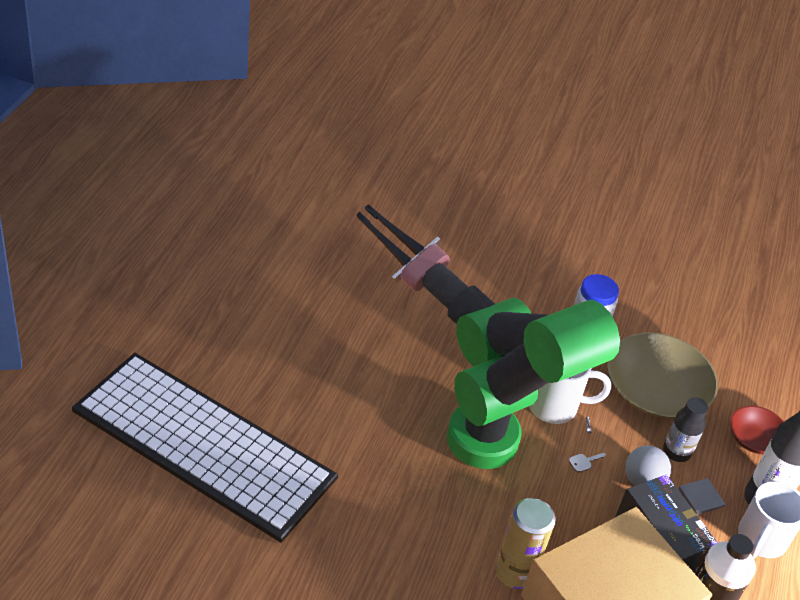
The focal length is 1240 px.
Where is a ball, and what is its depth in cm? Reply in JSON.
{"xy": [646, 464], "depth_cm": 170.3}
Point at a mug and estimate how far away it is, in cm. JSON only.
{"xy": [767, 529], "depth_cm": 163.4}
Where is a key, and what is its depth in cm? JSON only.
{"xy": [583, 461], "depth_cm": 176.3}
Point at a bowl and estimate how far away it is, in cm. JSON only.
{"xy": [754, 427], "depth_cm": 184.5}
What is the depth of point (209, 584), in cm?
155.8
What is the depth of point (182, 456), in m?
1.671
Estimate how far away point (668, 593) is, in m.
1.528
